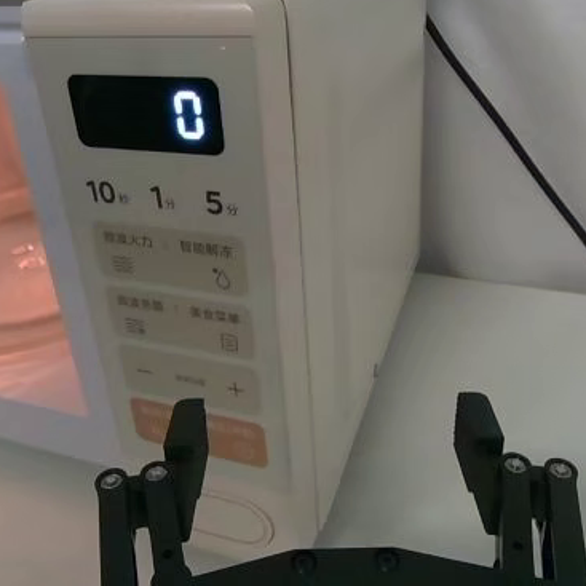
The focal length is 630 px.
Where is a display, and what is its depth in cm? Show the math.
Location: (144, 115)
Opposite edges: (145, 151), (147, 77)
Size in pixels = sqrt((147 - 145)^2 + (151 - 77)^2) = 74 px
Physical size ≈ 2.3 cm
Depth = focal length * physical size / size in pixels = 630 * 2.3 / 74 = 19.6 cm
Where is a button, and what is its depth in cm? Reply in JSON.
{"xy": [246, 519], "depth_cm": 26.1}
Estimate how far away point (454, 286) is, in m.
0.50
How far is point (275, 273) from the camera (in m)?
0.20
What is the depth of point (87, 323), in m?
0.24
